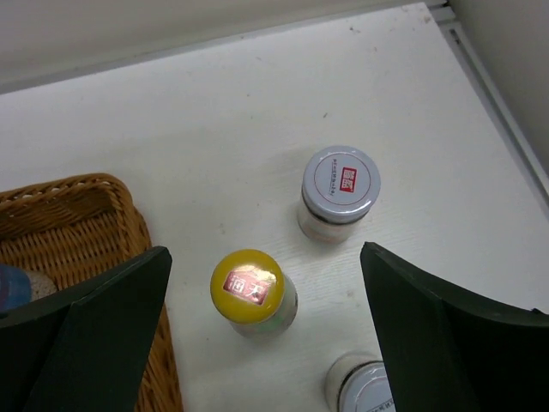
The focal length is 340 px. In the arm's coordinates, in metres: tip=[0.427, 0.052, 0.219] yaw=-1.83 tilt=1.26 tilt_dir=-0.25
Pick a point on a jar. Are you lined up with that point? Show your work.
Jar: at (341, 182)
Going straight down, the gripper lands at: (265, 256)
Error right in the image ≈ 0.054 m
Error up in the image ≈ 0.082 m
Image right, in the arm's axes = (cos(yaw), sin(yaw)) = (cos(-1.83), sin(-1.83)) = (-0.256, -0.967)
Image up, in the arm's axes = (-sin(yaw), cos(yaw)) = (0.967, -0.256)
Move = error right × image right + error up × image up = 0.054 × (-0.256, -0.967) + 0.082 × (0.967, -0.256) = (0.065, -0.073) m
New position = tip + move = (0.427, 0.052) + (0.065, -0.073) = (0.492, -0.021) m
Distance to move = √(0.065² + (-0.073)²) = 0.098 m
Lined up (within 0.02 m)? 0.098 ≥ 0.02, so no
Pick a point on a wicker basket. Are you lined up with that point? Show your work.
Wicker basket: at (67, 229)
Going straight down, the gripper lands at: (265, 256)
Error right in the image ≈ -0.217 m
Error up in the image ≈ 0.075 m
Image right, in the arm's axes = (cos(yaw), sin(yaw)) = (cos(-1.83), sin(-1.83)) = (-0.256, -0.967)
Image up, in the arm's axes = (-sin(yaw), cos(yaw)) = (0.967, -0.256)
Move = error right × image right + error up × image up = -0.217 × (-0.256, -0.967) + 0.075 × (0.967, -0.256) = (0.128, 0.191) m
New position = tip + move = (0.427, 0.052) + (0.128, 0.191) = (0.555, 0.243) m
Distance to move = √(0.128² + 0.191²) = 0.230 m
Lined up (within 0.02 m)? 0.230 ≥ 0.02, so no
